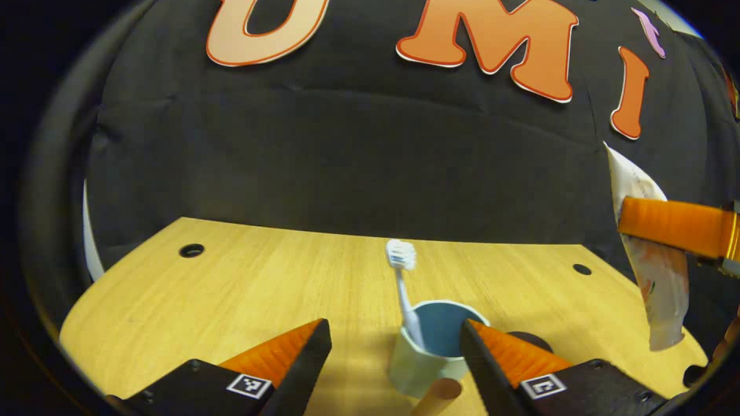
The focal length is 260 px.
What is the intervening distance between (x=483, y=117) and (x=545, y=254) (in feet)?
1.343

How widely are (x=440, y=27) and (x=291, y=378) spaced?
537 millimetres

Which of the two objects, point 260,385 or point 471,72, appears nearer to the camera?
point 260,385

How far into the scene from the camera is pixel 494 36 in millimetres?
326

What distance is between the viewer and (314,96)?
395 millimetres

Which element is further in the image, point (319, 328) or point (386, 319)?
point (386, 319)

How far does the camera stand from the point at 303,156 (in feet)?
1.462

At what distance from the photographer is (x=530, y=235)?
1.759 feet

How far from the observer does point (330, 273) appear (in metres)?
0.407

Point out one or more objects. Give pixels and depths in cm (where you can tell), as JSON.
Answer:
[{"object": "coaster", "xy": [534, 339]}, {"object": "wooden desktop", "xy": [246, 298], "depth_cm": 32.1}, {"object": "cup handle", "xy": [437, 399]}]

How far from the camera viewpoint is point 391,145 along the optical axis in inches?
17.25

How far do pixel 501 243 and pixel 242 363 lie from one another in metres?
0.602

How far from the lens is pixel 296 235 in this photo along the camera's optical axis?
1.677ft

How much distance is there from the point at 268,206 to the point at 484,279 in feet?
1.496

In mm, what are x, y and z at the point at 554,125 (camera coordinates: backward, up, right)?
(-412, 210, 394)

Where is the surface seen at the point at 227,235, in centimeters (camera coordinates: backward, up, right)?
(-47.6, -6.5, -30.8)

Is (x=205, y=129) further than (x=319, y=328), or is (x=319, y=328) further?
(x=205, y=129)

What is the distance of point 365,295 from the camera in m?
0.362
